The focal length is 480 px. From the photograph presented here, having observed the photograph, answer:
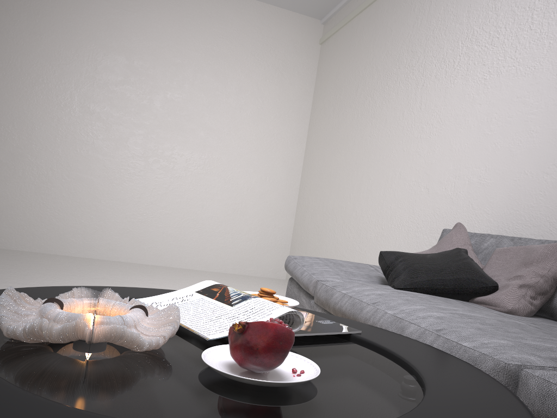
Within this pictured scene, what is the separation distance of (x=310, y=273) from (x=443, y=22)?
92.7 inches

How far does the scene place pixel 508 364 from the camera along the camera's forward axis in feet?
3.38

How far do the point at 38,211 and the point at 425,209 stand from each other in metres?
3.88

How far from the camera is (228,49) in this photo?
5.56 metres

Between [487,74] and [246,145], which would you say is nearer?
[487,74]

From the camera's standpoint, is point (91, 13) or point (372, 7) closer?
point (372, 7)

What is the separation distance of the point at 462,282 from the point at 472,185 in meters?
1.24

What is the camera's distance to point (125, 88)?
5.20m

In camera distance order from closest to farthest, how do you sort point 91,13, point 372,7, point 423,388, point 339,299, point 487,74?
point 423,388
point 339,299
point 487,74
point 372,7
point 91,13

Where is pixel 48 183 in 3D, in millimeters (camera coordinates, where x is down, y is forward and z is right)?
(-271, 4960, -2564)

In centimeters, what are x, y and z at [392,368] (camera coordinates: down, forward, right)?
(26, 80, 16)

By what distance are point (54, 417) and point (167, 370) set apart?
7.9 inches

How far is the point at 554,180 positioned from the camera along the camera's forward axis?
93.7 inches

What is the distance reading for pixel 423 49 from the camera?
146 inches

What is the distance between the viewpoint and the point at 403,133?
379cm

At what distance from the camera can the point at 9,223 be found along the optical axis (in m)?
4.85

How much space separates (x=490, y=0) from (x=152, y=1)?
146 inches

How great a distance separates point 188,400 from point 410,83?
363 cm

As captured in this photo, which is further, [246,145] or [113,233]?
[246,145]

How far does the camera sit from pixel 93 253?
5.11m

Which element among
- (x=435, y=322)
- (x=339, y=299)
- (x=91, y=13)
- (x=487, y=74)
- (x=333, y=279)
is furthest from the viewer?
(x=91, y=13)

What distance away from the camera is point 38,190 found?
4.93 metres

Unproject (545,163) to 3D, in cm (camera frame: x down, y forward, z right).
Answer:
(-23, 245, 126)
